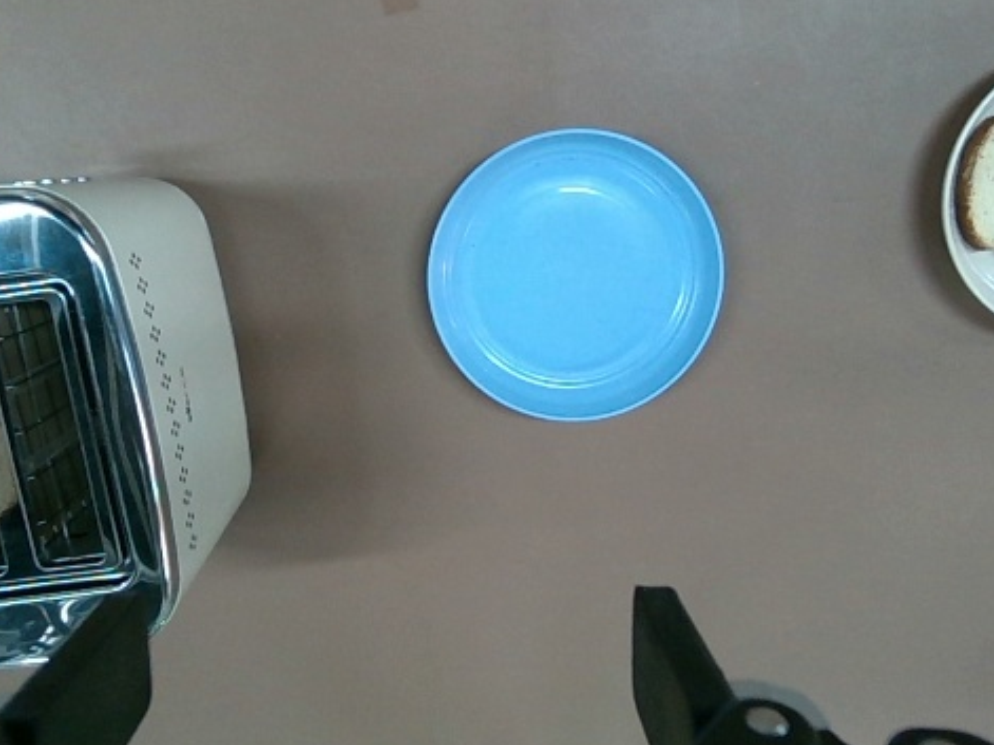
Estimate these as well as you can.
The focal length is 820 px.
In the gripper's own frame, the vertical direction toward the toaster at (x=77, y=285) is up.
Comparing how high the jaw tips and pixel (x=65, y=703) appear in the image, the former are higher.
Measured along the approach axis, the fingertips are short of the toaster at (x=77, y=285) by 23.2 cm.
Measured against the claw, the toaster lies left.
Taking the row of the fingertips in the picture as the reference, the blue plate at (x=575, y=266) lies above it.
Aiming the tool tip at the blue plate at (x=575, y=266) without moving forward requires 9.7 cm to the right and 4.7 cm up.
